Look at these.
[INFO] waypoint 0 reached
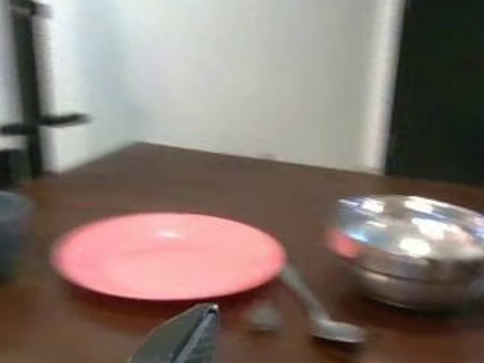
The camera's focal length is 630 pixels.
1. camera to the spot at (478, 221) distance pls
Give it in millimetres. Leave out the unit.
592
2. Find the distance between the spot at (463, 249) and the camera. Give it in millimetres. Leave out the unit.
543
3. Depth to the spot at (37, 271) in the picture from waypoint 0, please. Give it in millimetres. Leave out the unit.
611
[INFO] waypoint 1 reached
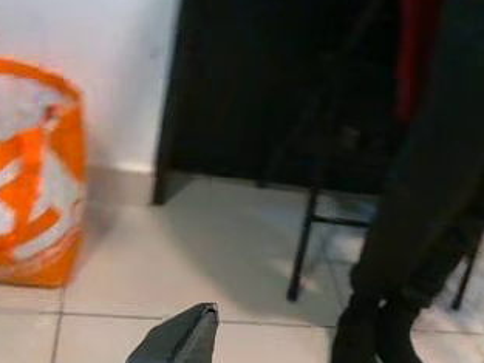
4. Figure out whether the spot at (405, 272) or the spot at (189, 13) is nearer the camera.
spot at (405, 272)
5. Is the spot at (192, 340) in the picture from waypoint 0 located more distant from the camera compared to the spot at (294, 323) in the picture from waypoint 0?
no
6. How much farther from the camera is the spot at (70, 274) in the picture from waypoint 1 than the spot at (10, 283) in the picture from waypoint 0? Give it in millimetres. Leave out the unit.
545
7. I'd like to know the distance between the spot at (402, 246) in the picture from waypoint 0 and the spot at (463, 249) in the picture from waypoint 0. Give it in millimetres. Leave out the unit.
54
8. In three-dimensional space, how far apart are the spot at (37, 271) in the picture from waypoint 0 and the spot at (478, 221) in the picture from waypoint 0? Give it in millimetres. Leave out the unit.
425
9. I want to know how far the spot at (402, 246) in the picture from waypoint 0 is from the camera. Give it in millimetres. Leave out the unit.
553
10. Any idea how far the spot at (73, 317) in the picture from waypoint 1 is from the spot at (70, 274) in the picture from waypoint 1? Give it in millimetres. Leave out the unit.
90
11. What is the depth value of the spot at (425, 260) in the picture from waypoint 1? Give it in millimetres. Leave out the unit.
1040
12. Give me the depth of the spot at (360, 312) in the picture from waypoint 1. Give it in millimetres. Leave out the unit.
1093
